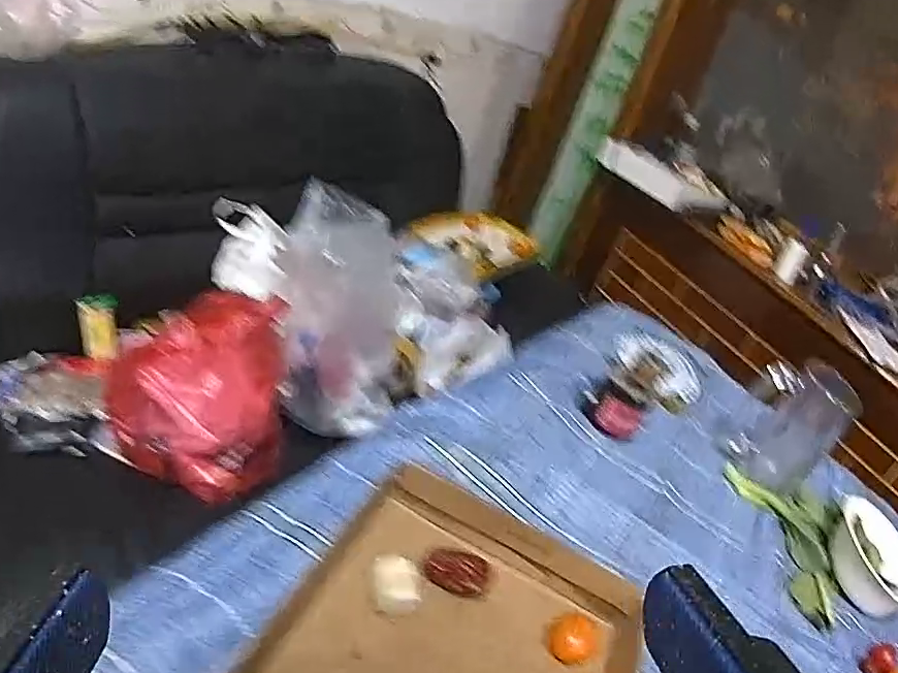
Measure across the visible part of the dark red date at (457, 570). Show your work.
Real size ≈ 4.7 cm
Endpoints: (423, 557), (490, 584)
Apparent size = √((490 − 423)² + (584 − 557)²) = 72 px
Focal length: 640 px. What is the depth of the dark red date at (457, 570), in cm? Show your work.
Distance from the camera = focal length × real size ÷ apparent size = 640 × 4.7 ÷ 72 = 41.8 cm
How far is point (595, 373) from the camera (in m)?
0.682
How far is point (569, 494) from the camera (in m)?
0.502
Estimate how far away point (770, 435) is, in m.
0.583
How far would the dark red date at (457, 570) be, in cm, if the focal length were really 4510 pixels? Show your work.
Distance from the camera = focal length × real size ÷ apparent size = 4510 × 4.7 ÷ 72 = 294.4 cm
